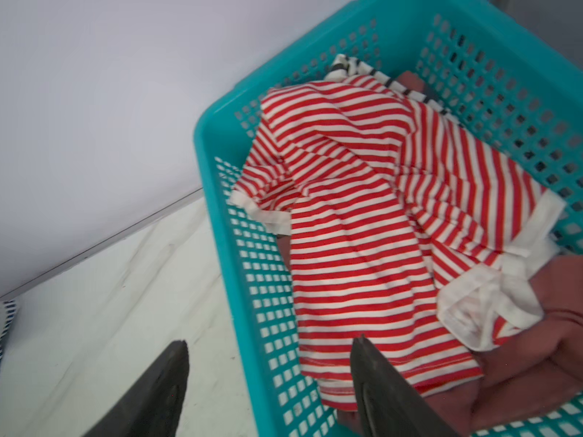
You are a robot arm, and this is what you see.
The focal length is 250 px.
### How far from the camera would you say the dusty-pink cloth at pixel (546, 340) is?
0.178 m.

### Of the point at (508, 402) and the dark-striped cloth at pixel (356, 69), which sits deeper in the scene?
The dark-striped cloth at pixel (356, 69).

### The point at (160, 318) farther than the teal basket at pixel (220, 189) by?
0.102 m.

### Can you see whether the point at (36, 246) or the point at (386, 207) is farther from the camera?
The point at (36, 246).

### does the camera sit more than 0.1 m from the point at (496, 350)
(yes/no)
Yes.

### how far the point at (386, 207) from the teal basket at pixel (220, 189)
0.148 m.

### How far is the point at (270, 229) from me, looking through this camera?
0.255 m.

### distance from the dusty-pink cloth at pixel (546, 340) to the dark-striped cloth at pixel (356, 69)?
0.235 m.

